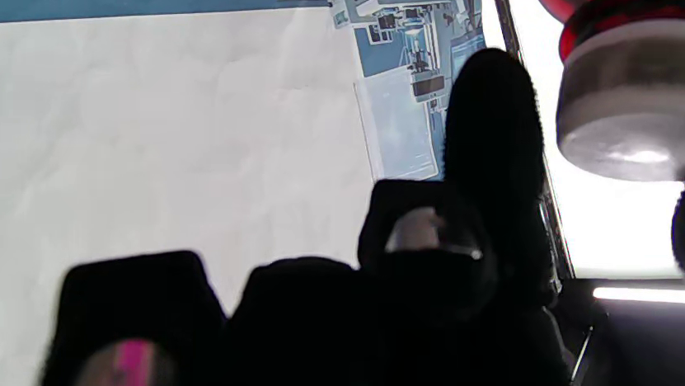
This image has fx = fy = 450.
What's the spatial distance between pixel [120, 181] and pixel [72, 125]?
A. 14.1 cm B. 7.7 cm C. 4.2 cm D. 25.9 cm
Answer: B. 7.7 cm
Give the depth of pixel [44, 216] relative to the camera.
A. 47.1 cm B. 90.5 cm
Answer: A. 47.1 cm
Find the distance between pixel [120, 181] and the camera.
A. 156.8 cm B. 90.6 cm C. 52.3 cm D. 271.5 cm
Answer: C. 52.3 cm
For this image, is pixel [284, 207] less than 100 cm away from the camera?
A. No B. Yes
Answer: B. Yes
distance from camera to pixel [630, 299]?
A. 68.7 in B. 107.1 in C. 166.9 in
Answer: B. 107.1 in
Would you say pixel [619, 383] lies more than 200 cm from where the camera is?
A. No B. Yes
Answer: B. Yes
